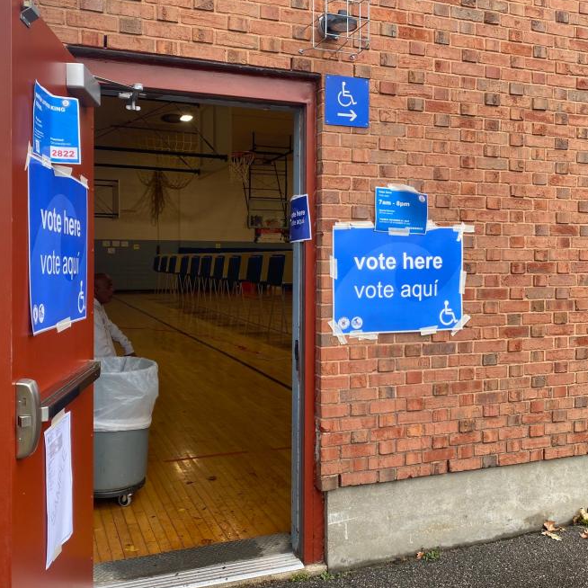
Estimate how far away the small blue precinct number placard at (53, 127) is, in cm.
196.7
